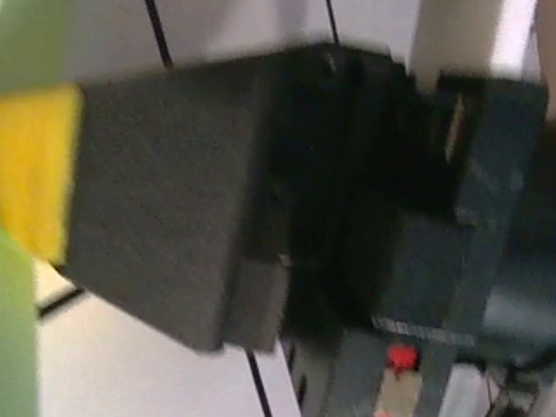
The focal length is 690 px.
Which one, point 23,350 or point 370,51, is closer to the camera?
point 370,51

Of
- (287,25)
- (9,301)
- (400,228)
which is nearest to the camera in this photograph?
(400,228)

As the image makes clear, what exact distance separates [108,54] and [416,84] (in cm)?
8.3

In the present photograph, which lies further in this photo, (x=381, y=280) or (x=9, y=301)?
(x=9, y=301)

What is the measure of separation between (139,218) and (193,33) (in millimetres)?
103

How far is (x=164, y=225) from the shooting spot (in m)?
0.126

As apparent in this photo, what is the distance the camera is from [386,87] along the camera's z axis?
132 mm

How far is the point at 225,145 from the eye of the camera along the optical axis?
0.407 ft

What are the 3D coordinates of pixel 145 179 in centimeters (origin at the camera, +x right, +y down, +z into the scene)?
(-2.4, -0.5, 12.5)

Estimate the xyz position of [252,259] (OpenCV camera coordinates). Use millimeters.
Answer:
(-5, 10, 133)

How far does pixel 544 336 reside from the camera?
5.47 inches

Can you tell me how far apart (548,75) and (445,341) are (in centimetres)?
51.9

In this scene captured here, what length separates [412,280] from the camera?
108 mm

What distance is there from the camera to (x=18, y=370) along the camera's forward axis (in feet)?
0.509

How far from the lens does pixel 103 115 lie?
0.123 m

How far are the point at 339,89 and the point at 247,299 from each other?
4.3 cm

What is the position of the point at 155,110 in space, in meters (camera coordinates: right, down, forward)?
(-0.022, -0.017, 0.123)

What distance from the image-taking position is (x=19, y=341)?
156 millimetres

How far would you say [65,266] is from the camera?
0.418ft

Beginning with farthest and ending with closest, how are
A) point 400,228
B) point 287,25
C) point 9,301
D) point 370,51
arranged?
1. point 287,25
2. point 9,301
3. point 370,51
4. point 400,228

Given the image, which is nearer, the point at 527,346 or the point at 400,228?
the point at 400,228

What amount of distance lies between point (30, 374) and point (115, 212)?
0.058 meters
